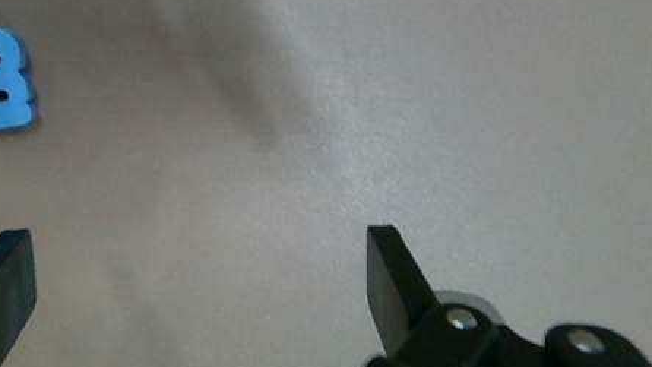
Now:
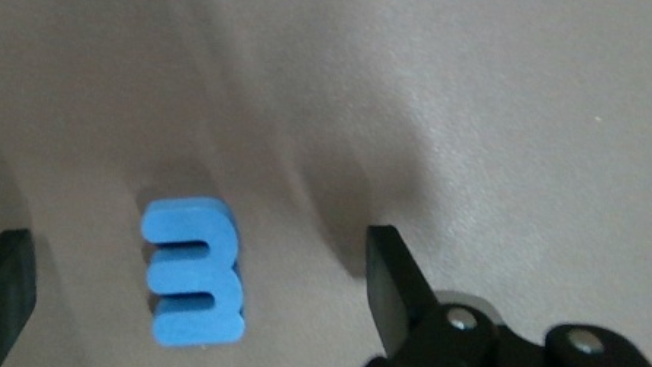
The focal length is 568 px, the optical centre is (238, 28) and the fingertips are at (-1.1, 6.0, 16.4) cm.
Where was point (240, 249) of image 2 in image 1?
[27, 59]
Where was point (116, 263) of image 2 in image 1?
out of view
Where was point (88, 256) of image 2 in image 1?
out of view
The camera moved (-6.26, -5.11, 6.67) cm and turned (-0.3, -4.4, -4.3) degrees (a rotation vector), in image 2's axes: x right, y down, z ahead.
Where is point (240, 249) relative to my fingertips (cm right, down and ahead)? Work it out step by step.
Same point in image 1: (27, 59)
Lens distortion: small
With the camera's turn undone = (27, 59) rotated by (0.3, 4.4, 4.3) degrees = (74, 41)
Disparity in y = 41 - 249 = -208 px
Pixels from centre = 41 - 28 = 13 px
Depth = (focal length * move down - pixels from centre * move ahead) / disparity = (568 * (-5.11) - 13 * 6.67) / (-208) = (-2902.48 - 86.71) / (-208) = -2989.19 / (-208) = 14.4 cm
Right of the camera = (x - centre x) * depth / focal length = (240 - 238) * 14.4 / 568 = 0.1 cm
Down from the camera = (y - centre y) * depth / focal length = (249 - 28) * 14.4 / 568 = 5.6 cm
Offset = (right, down, depth) - fingertips = (0.1, 5.6, 14.4) - (-1.1, 6.0, 16.4) = (1.2, -0.4, -2.0) cm
Would the fingertips close on that exact spot? yes
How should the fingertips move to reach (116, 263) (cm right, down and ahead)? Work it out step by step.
Same point in image 1: out of view, so can't triangulate
Depth ≈ 14.9 cm
Right of the camera = (x - centre x) * depth / focal length = (116 - 238) * 14.9 / 568 = -3.2 cm
Down from the camera = (y - centre y) * depth / focal length = (263 - 28) * 14.9 / 568 = 6.2 cm
Offset = (right, down, depth) - fingertips = (-3.2, 6.2, 14.9) - (-1.1, 6.0, 16.4) = (-2.1, 0.2, -1.5) cm
Would the fingertips close on that exact spot? maybe
